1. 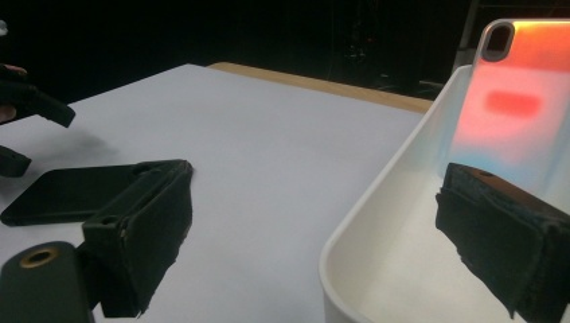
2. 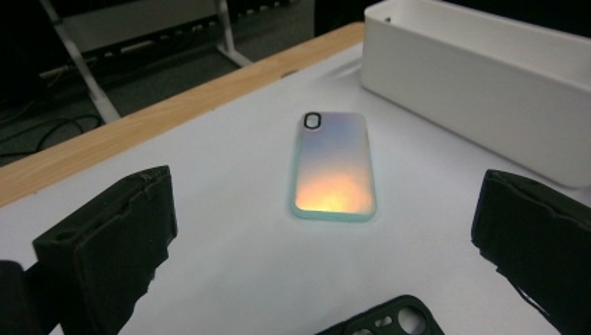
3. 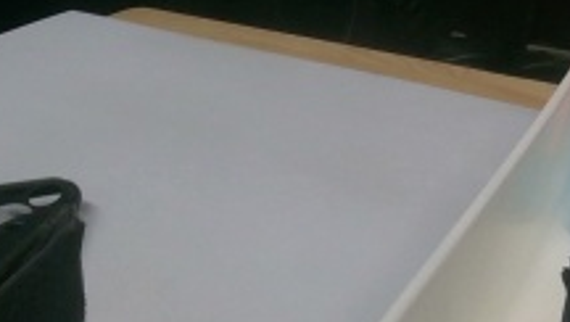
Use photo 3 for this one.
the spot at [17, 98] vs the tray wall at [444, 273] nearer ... the tray wall at [444, 273]
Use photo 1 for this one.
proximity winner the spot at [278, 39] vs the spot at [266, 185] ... the spot at [266, 185]
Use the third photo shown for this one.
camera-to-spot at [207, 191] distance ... 33.6 centimetres
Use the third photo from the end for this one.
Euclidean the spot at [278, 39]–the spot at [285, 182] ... 139.5 centimetres
